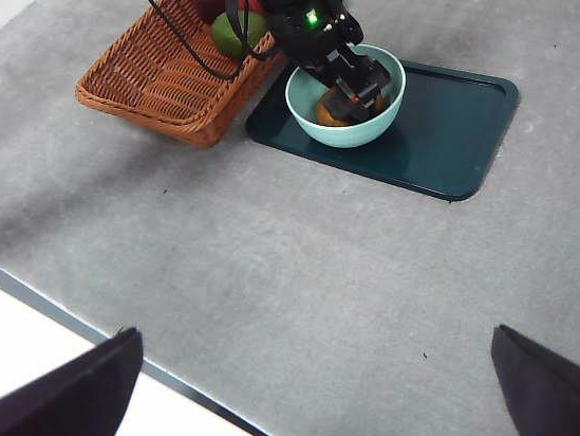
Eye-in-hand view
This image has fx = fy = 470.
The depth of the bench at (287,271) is 0.442 metres.
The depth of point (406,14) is 0.602 metres.
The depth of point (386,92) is 0.486 metres.
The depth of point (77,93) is 0.557 metres.
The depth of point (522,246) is 0.403 metres.
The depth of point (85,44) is 0.722 metres.
